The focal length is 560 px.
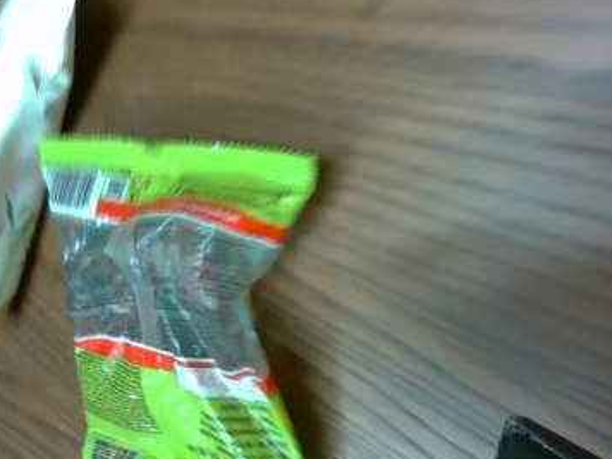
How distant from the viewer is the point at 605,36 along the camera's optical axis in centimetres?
17.9

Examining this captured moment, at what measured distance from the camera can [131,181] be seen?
9.10 inches

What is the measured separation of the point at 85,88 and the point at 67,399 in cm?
18.0

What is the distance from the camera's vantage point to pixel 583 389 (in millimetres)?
190

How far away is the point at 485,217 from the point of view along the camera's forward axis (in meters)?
0.199

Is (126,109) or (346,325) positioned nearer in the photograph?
(346,325)

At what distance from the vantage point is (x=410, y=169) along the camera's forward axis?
0.684 feet

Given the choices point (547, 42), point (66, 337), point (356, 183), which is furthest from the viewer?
point (66, 337)

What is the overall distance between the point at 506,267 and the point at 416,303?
0.034 m

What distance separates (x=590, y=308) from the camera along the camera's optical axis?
187 millimetres

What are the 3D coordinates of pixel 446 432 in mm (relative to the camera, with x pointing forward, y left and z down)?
(212, -51, 75)

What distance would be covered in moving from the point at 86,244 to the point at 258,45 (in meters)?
0.113

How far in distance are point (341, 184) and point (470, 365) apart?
81 millimetres

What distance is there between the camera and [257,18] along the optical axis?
231 millimetres

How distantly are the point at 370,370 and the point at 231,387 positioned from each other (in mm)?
55

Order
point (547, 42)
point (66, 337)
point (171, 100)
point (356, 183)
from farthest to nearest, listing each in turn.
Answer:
point (66, 337)
point (171, 100)
point (356, 183)
point (547, 42)

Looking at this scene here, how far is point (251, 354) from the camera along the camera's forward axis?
8.48 inches

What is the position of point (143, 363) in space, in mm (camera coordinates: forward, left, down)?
(237, 71, 59)

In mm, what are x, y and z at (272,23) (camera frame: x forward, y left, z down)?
(228, 14, -84)

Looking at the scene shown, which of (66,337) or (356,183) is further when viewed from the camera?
(66,337)

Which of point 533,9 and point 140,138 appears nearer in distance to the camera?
point 533,9

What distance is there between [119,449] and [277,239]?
156 mm

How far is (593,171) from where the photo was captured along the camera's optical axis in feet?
0.602
